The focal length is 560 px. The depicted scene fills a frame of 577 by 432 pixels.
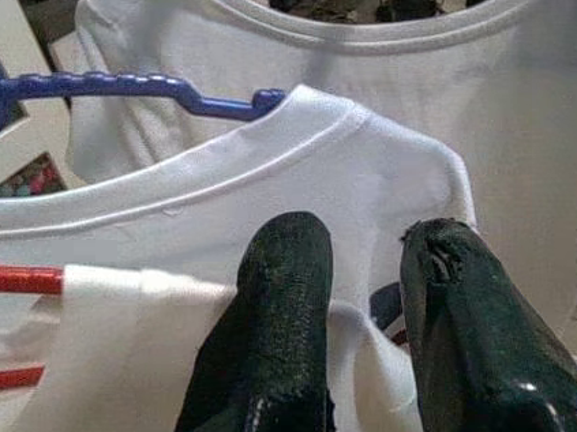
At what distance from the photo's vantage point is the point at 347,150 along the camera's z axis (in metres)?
0.191

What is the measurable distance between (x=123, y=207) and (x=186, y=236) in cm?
2.2

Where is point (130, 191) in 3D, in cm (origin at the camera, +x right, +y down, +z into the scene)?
(-5.0, -0.8, 18.0)

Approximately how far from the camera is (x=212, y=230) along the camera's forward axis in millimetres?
190

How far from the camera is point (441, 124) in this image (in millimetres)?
339

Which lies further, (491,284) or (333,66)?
(333,66)

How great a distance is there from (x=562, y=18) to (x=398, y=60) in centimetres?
9.1

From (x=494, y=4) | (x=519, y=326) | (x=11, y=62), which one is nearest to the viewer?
(x=519, y=326)

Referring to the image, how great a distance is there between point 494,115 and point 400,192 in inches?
6.33

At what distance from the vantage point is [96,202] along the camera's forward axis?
0.175 m

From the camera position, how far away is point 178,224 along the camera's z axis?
7.33 inches

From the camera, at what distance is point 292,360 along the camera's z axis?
6.5 centimetres

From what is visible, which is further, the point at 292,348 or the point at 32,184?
the point at 32,184

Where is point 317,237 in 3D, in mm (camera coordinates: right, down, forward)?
(5, 3, 89)

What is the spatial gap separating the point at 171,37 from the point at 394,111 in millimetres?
146

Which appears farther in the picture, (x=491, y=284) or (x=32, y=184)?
(x=32, y=184)

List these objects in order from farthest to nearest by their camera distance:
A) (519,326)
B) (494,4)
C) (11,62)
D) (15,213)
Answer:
1. (11,62)
2. (494,4)
3. (15,213)
4. (519,326)

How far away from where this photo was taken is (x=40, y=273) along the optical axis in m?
0.137

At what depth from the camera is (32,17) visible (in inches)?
32.86

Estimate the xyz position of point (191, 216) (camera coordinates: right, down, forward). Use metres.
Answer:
(-0.032, 0.000, 0.187)

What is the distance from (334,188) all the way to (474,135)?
179 millimetres

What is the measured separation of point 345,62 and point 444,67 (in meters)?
0.058

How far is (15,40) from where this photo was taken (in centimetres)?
78.4
